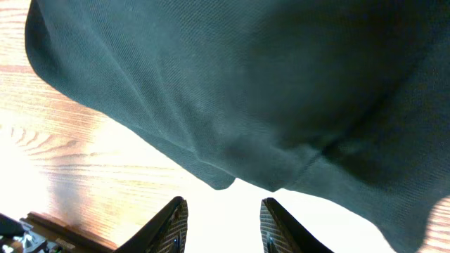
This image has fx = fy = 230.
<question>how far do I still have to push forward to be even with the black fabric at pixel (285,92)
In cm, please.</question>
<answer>7.1 centimeters</answer>
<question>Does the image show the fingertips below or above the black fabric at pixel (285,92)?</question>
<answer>Below</answer>
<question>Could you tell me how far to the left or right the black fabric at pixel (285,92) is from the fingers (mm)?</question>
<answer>Right by 39 millimeters</answer>
